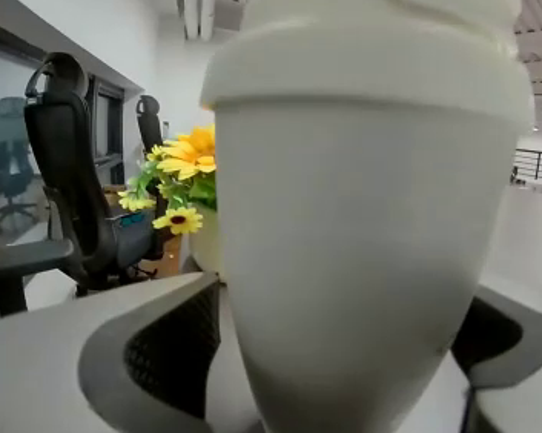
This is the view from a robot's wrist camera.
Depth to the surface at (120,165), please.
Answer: Looks like 2.92 meters.
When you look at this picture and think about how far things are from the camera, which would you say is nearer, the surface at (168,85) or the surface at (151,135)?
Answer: The surface at (151,135) is closer.
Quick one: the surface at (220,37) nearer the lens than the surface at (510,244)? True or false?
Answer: false
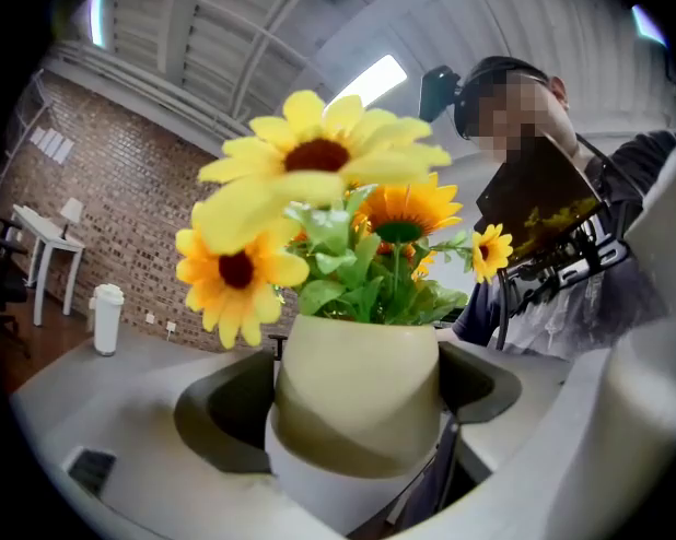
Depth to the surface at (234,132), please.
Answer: Looks like 1.34 meters.
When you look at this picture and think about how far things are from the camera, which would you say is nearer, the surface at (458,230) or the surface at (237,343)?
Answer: The surface at (458,230) is closer.
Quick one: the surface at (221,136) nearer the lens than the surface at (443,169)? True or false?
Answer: false
